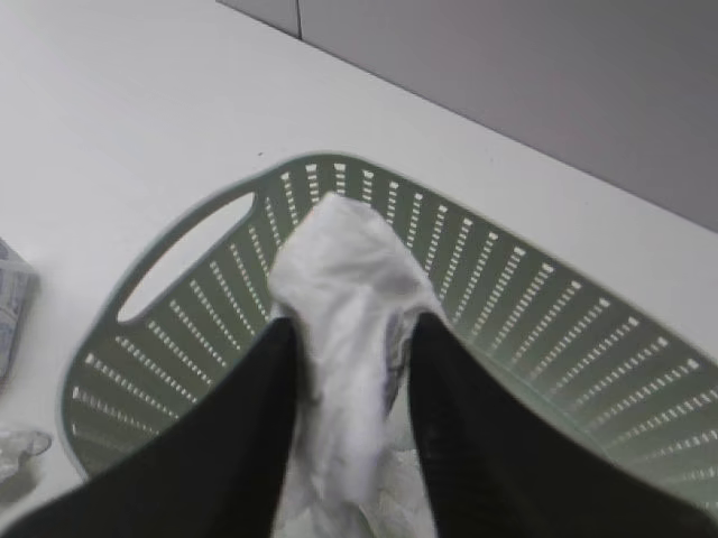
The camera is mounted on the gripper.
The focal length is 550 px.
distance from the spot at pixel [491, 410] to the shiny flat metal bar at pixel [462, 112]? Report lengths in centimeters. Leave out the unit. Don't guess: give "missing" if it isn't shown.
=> missing
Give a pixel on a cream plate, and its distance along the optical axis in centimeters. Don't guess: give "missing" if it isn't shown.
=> missing
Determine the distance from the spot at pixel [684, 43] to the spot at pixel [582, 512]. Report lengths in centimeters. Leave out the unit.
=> 24.1
